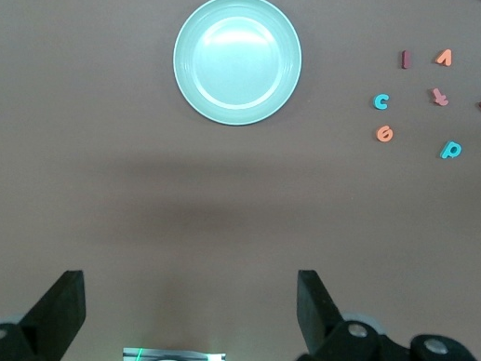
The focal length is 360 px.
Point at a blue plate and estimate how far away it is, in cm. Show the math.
Position in the image: (237, 48)
Edge pixels: (174, 60), (300, 60)
Size in the image = 300 - 174 = 126 px
Actual size ≈ 19.5 cm
Depth = focal length · actual size / size in the image = 360 · 19.5 / 126 = 55.7 cm
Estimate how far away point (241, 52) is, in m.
0.57
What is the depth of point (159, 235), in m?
0.64
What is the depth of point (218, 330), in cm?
67.1
